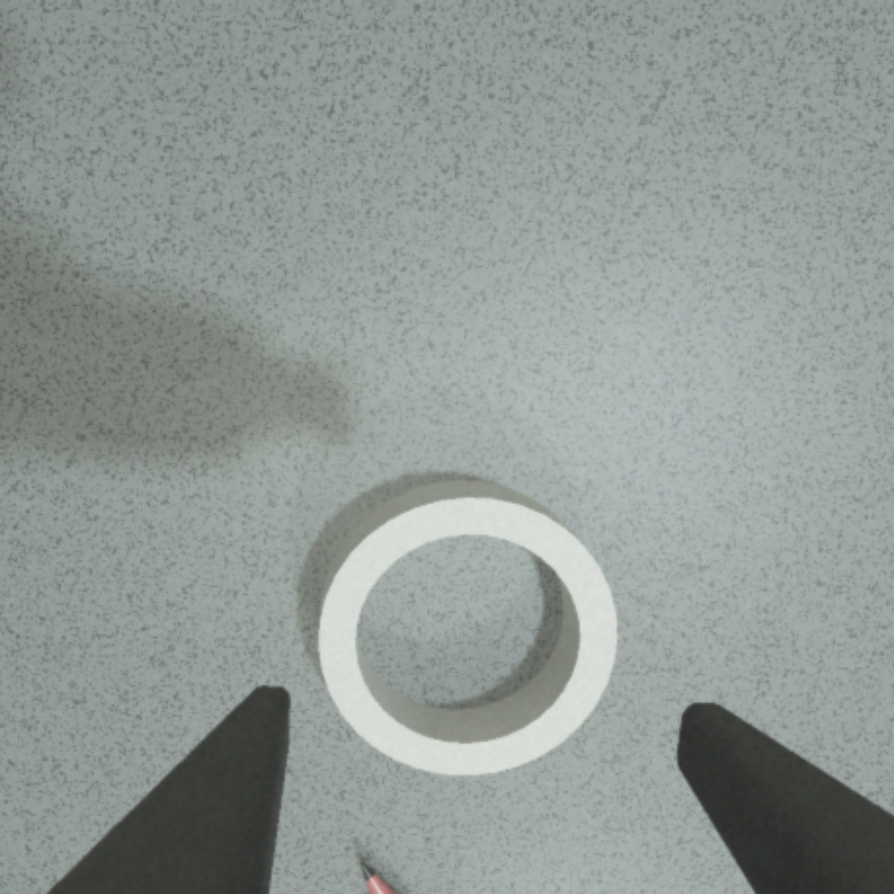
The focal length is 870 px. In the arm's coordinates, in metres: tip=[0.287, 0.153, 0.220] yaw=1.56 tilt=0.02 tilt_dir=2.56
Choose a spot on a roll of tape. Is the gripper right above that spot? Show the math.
Roll of tape: pixel (487, 725)
Where the gripper would land: (412, 487)
Error right in the image ~ 0.031 m
Error up in the image ~ -0.084 m
Image right, in the arm's axes = (cos(yaw), sin(yaw)) = (cos(1.56), sin(1.56)) = (0.011, 1.000)
Image up, in the arm's axes = (-sin(yaw), cos(yaw)) = (-1.000, 0.011)
Move = error right * image right + error up * image up = 0.031 * (0.011, 1.000) + (-0.084) * (-1.000, 0.011) = (0.084, 0.030) m
Target = tip + move = (0.287, 0.153) + (0.084, 0.030) = (0.371, 0.183) m
Distance to move = sqrt(0.084**2 + 0.030**2) = 0.089 m
Lined up (within 0.02 m)? 0.089 >= 0.02, so no
